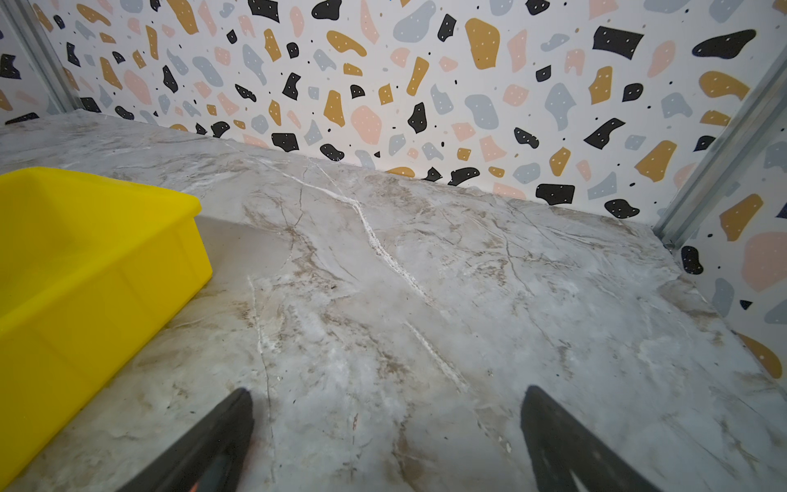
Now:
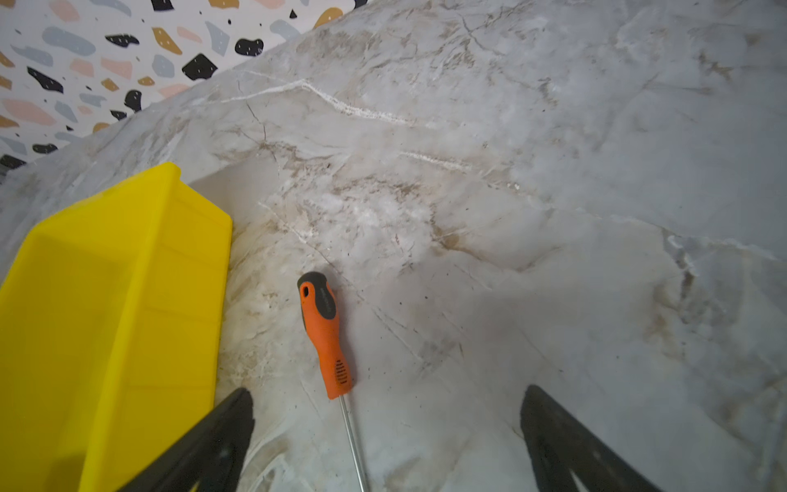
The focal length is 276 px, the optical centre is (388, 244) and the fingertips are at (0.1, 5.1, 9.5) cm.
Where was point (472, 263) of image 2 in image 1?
out of view
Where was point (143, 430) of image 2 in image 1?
out of view
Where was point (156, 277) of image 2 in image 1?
[81, 297]
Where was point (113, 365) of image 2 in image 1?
out of view
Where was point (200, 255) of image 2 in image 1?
[149, 296]
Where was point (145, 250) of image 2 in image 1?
[103, 259]
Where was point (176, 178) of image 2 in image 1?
[192, 213]
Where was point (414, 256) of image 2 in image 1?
[363, 459]
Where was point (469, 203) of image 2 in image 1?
[451, 433]
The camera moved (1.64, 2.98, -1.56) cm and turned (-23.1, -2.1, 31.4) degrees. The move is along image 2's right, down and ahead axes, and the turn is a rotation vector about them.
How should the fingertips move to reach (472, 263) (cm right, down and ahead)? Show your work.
Match in image 1: out of view, so can't triangulate
Depth ≈ 19.7 cm
Right of the camera = (x − centre x) × depth / focal length = (472 − 388) × 19.7 / 276 = 6.0 cm
Down from the camera = (y − centre y) × depth / focal length = (263 − 244) × 19.7 / 276 = 1.4 cm
Offset = (right, down, depth) − fingertips = (6.0, 1.4, 19.7) − (0.1, 5.1, 9.5) = (5.9, -3.7, 10.2) cm
Would the fingertips close on that exact spot? no
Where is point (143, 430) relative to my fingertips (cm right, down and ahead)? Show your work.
Match in image 1: out of view, so can't triangulate
Depth ≈ 16.3 cm
Right of the camera ≈ -14.5 cm
Down from the camera ≈ 10.3 cm
Offset = (right, down, depth) − fingertips = (-14.5, 10.3, 16.3) − (0.1, 5.1, 9.5) = (-14.6, 5.2, 6.8) cm
Would the fingertips close on that exact spot? no
